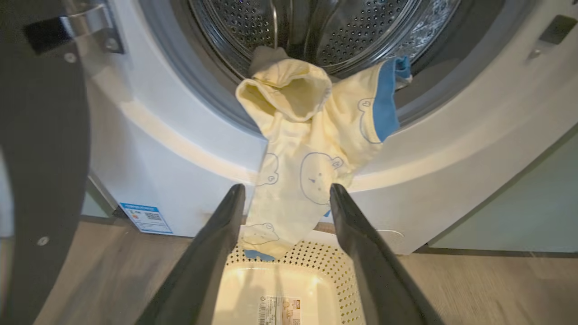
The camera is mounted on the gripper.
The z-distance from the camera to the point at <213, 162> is 30.6 centimeters.
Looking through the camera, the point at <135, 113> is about 25.1 centimeters away.
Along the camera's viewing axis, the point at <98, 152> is 29.5 centimeters out.
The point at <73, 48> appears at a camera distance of 16.6 centimeters.
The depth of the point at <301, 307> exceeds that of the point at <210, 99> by 17.2 centimeters.
